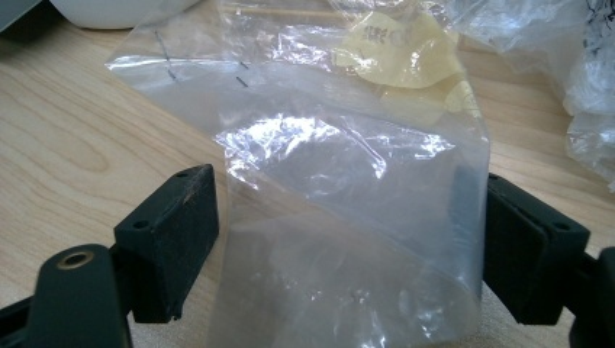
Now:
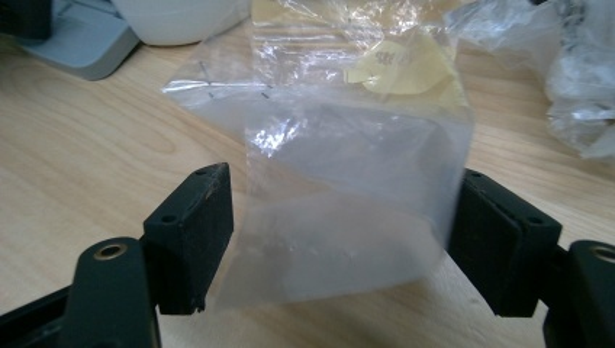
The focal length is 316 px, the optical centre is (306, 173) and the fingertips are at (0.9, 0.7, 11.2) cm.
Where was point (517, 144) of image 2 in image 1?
[528, 164]
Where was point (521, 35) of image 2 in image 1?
[540, 34]
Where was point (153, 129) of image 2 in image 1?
[80, 139]
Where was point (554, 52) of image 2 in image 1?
[575, 55]
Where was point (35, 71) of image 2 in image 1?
out of view
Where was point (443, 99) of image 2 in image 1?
[450, 102]
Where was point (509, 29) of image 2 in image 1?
[527, 26]
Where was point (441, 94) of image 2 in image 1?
[448, 96]
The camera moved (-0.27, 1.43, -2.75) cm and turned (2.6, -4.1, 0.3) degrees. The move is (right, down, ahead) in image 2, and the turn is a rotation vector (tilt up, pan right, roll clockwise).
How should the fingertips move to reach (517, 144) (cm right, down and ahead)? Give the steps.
Same point in image 1: (528, 164)
Lens distortion: small
With the camera's turn undone = (528, 164) rotated by (-2.6, 4.1, -0.3) degrees = (564, 177)
Shift in x = 564 - 517 = 47 px
Pixels from centre = 564 - 306 = 258 px
Depth = (focal length * move right - pixels from centre * move ahead) / shift = (316 * (-0.27) - 258 * (-2.75)) / 47 = (-85.32 - (-709.5)) / 47 = 624.18 / 47 = 13.3 cm
Right of the camera = (x - centre x) * depth / focal length = (517 - 306) * 13.3 / 316 = 8.9 cm
Down from the camera = (y - centre y) * depth / focal length = (144 - 173) * 13.3 / 316 = -1.2 cm
Offset = (right, down, depth) - fingertips = (8.9, -1.2, 13.3) - (0.9, 0.7, 11.2) = (8.0, -1.9, 2.1) cm
Between the fingers? no
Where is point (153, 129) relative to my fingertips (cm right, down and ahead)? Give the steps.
Same point in image 1: (80, 139)
Lens distortion: small
With the camera's turn undone = (80, 139) rotated by (-2.6, 4.1, -0.3) degrees = (113, 156)
Shift in x = 113 - 153 = -40 px
Pixels from centre = 113 - 306 = -193 px
Depth = (focal length * move right - pixels from centre * move ahead) / shift = (316 * (-0.27) - (-193) * (-2.75)) / (-40) = (-85.32 - 530.75) / (-40) = -616.07 / (-40) = 15.4 cm
Right of the camera = (x - centre x) * depth / focal length = (153 - 306) * 15.4 / 316 = -7.5 cm
Down from the camera = (y - centre y) * depth / focal length = (129 - 173) * 15.4 / 316 = -2.1 cm
Offset = (right, down, depth) - fingertips = (-7.5, -2.1, 15.4) - (0.9, 0.7, 11.2) = (-8.4, -2.8, 4.2) cm
Between the fingers? no
